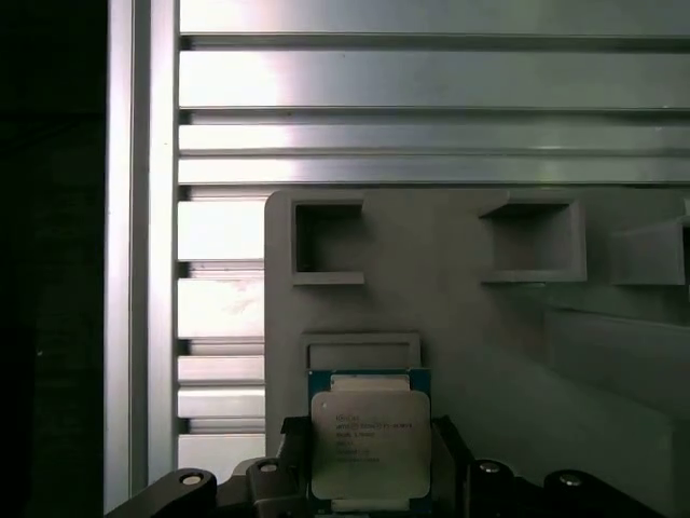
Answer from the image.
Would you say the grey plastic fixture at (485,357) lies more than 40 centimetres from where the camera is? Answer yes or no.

no

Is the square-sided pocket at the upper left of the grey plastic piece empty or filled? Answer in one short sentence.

The pocket is empty.

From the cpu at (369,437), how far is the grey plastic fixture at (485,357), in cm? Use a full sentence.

The distance separating the cpu at (369,437) and the grey plastic fixture at (485,357) is roughly 9.2 centimetres.

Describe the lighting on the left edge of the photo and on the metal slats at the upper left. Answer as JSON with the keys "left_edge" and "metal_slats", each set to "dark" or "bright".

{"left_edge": "dark", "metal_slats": "bright"}

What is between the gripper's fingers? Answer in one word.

CPU

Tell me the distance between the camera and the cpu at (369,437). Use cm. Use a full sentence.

Along the camera's viewing axis, the cpu at (369,437) is 14.9 centimetres out.

